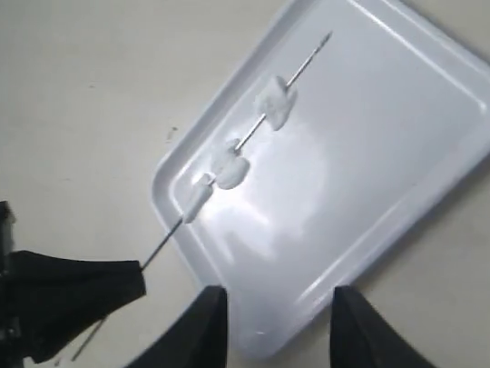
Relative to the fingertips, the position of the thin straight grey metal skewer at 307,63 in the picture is higher.
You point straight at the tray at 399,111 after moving 81 millimetres to the right and 22 millimetres up.
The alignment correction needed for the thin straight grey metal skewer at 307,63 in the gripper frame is 23 millimetres to the right and 50 millimetres up.
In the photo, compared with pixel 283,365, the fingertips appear higher.
